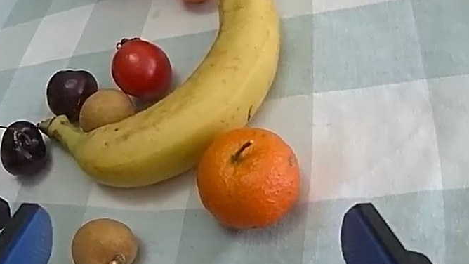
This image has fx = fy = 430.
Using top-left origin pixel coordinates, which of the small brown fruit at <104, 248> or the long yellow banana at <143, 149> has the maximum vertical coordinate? The small brown fruit.
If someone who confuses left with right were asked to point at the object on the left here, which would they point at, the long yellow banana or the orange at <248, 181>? The orange.
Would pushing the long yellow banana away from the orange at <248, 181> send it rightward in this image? No.
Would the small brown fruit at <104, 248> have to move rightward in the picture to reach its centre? Yes.
